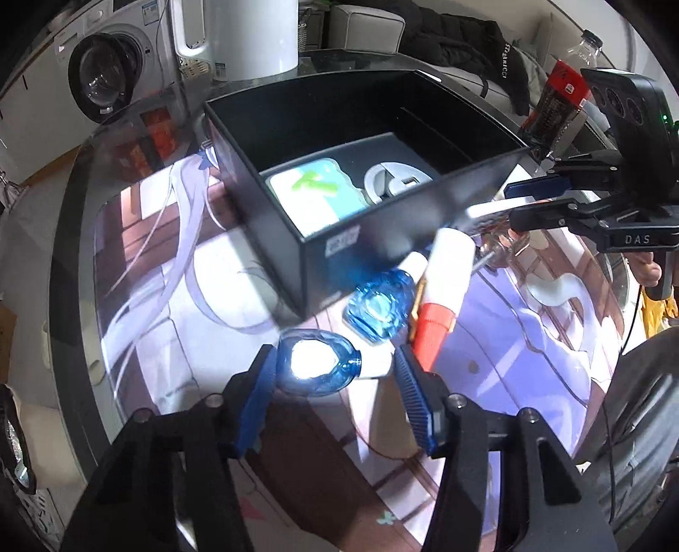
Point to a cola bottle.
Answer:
(556, 101)

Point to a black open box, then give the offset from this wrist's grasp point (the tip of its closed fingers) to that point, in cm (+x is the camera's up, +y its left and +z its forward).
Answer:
[271, 204], offset (5.9, 2.0, -5.3)

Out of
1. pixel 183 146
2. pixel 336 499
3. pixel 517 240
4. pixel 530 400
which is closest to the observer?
pixel 336 499

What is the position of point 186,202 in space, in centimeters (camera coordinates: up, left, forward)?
(5.9, 11.2, 16.4)

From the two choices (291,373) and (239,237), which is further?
(239,237)

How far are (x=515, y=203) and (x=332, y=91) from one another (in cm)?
14.9

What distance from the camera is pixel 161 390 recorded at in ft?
0.36

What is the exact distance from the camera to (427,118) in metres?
0.18

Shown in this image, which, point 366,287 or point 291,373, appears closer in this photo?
point 291,373

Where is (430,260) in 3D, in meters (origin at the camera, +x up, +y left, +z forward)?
(0.012, -0.052, 0.140)

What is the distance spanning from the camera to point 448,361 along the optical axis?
13.4 centimetres

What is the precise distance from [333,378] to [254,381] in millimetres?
38

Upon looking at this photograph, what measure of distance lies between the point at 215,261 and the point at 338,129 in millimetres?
137

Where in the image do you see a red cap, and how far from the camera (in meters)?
(433, 330), 0.122 meters

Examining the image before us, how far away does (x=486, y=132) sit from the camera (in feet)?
0.48

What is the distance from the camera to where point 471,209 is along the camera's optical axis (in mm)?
140

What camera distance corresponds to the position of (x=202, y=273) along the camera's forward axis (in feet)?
0.46

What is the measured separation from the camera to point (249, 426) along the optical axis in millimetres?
72

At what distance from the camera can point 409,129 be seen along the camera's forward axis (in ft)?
0.67

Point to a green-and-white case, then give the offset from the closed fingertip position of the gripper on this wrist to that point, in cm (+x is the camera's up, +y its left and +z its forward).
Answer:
(316, 197), offset (8.4, 1.2, 1.6)

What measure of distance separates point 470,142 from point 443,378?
17.3 centimetres
